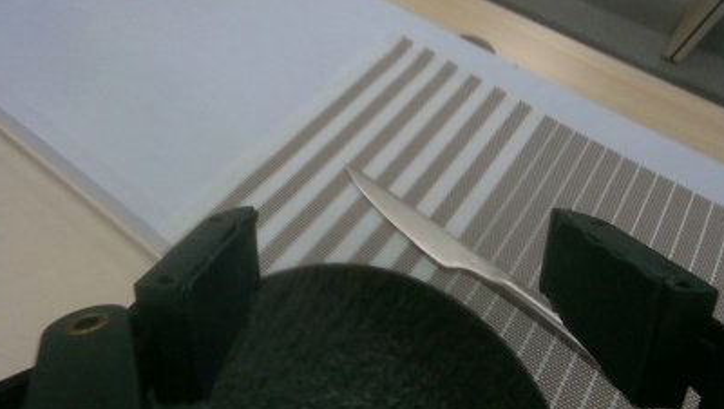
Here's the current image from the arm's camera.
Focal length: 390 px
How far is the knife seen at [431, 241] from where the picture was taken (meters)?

roughly 0.256 metres

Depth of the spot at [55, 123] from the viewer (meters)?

roughly 0.295 metres

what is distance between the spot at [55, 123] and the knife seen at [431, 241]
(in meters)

roughly 0.292 metres

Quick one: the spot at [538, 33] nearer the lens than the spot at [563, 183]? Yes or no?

no

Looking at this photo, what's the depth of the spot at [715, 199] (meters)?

roughly 0.281 metres

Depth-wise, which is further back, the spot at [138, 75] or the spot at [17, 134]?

the spot at [138, 75]

